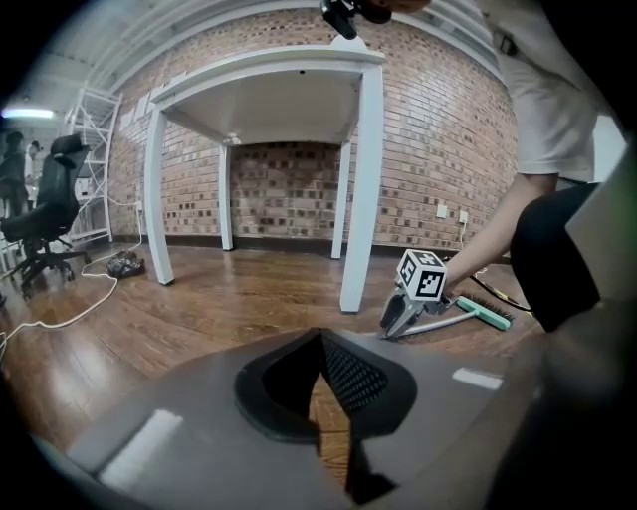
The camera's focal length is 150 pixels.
camera proximity the point at <262, 308> vs the point at <199, 139>:
the point at <262, 308>
more remote of the point at <294, 149> and the point at <449, 223>:
the point at <449, 223>
the point at <254, 211> farther than the point at <353, 267> by:
0.533 meters
the point at <402, 165> camera depth:
0.835 meters
Euclidean distance the point at <353, 267> to the point at <402, 165>:
0.892 meters
